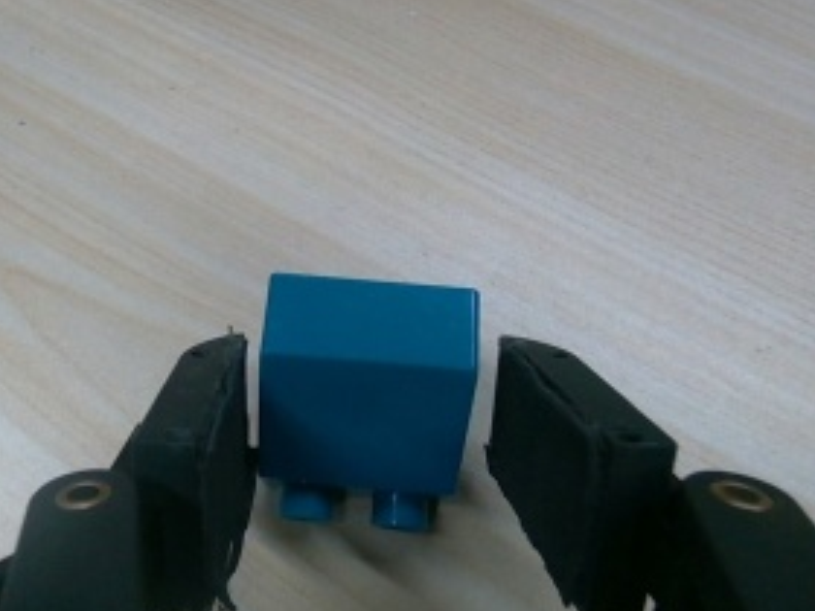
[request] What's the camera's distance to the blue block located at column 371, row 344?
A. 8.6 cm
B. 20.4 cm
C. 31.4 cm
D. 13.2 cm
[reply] A
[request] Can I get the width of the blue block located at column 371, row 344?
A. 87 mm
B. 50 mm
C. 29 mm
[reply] C
